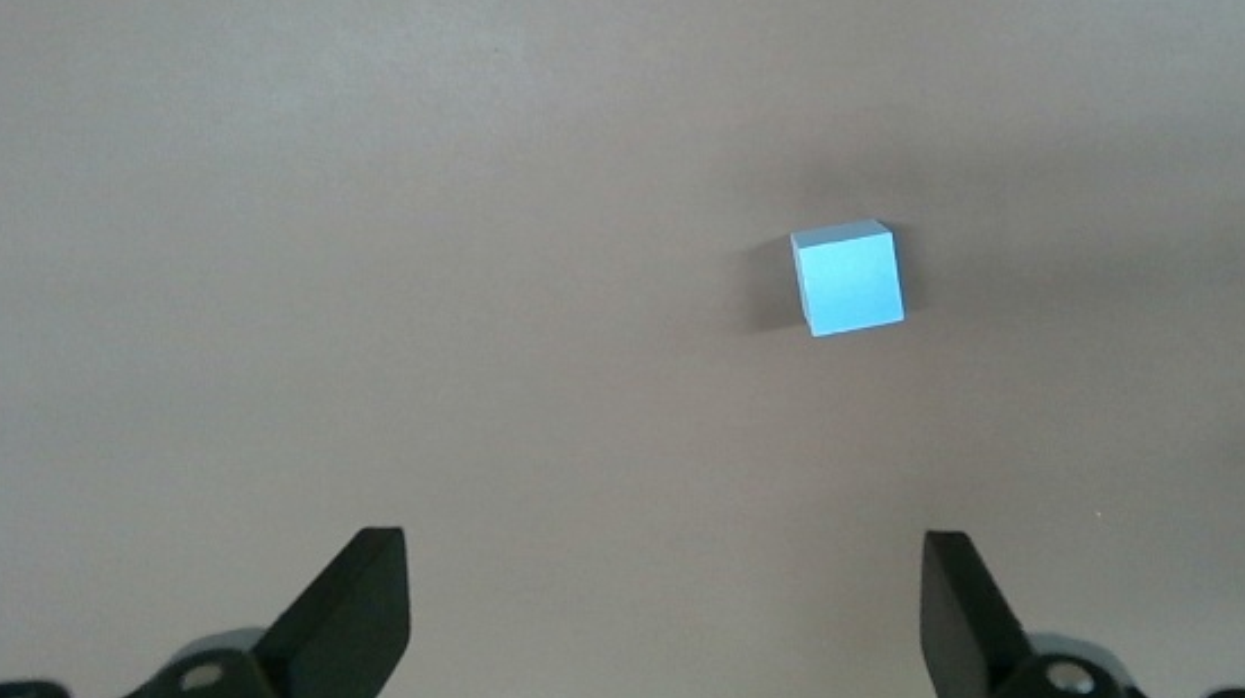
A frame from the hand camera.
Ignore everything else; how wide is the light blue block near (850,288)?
Probably around 6.4 cm.
